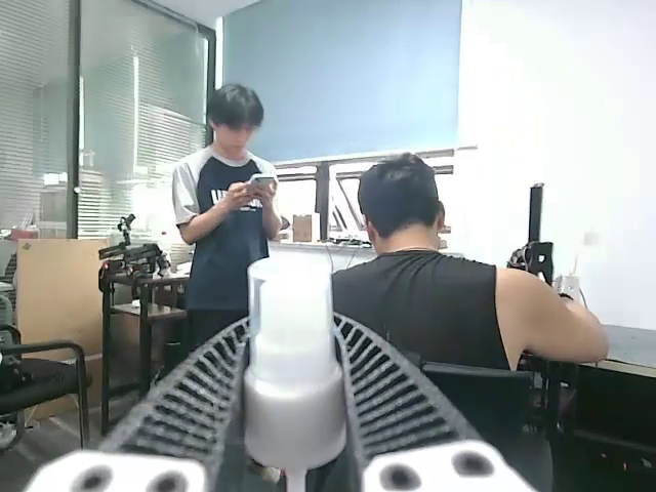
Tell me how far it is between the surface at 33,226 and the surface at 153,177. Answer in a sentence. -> They're about 0.63 m apart.
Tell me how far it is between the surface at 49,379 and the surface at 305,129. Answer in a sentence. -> They're about 1.47 m apart.
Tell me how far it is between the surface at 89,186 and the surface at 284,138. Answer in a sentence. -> They're about 0.96 m apart.
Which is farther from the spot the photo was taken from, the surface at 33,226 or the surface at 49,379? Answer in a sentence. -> The farther one is the surface at 33,226.
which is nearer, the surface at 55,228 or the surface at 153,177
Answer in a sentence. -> That would be the surface at 55,228.
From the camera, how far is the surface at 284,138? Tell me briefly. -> 2.31 m from the camera.
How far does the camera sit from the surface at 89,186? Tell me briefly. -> 2.24 m or so.
